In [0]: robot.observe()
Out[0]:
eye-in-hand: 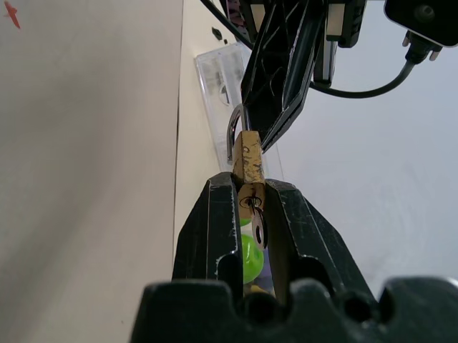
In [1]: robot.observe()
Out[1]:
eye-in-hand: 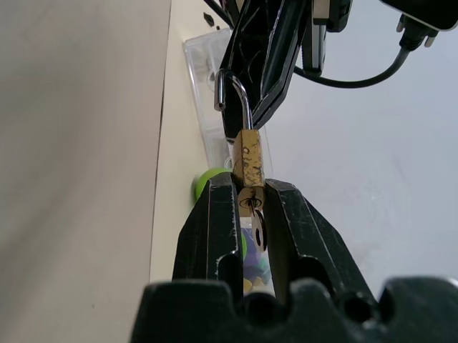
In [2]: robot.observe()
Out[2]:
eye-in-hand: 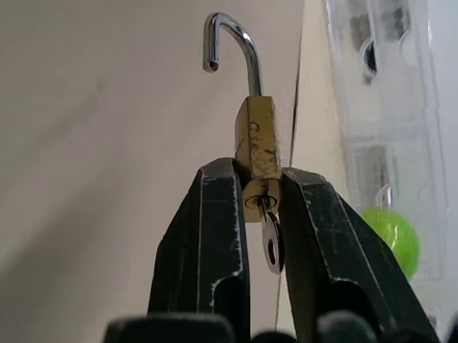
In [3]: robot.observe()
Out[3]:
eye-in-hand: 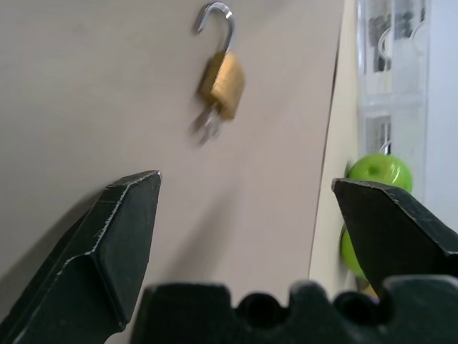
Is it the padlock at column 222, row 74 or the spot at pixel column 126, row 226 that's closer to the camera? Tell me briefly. The spot at pixel column 126, row 226 is nearer.
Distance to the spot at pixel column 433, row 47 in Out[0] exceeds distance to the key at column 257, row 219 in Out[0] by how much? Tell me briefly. Roughly 0.035 m farther from the camera.
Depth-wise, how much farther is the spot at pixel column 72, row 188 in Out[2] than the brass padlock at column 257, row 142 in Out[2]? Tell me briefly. 0.029 m farther.
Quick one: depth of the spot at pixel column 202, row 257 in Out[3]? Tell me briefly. The spot at pixel column 202, row 257 in Out[3] sits about 0.121 m away.
